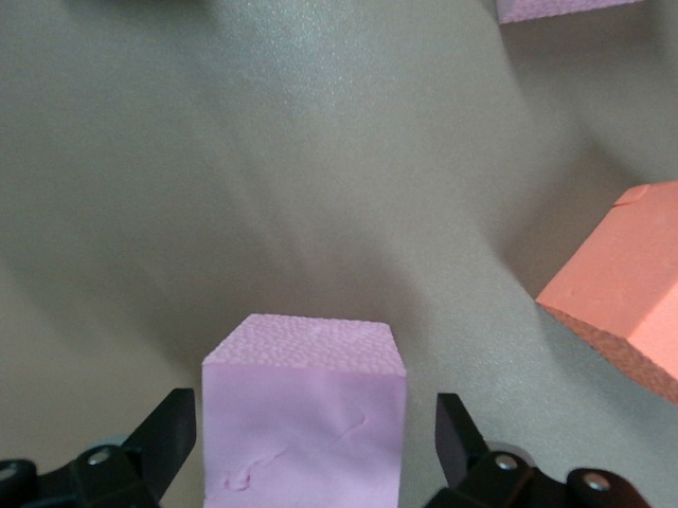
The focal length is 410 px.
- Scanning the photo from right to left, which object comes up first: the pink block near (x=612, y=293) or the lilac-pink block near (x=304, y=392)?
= the pink block
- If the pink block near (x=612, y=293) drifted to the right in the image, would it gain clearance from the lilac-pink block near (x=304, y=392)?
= yes
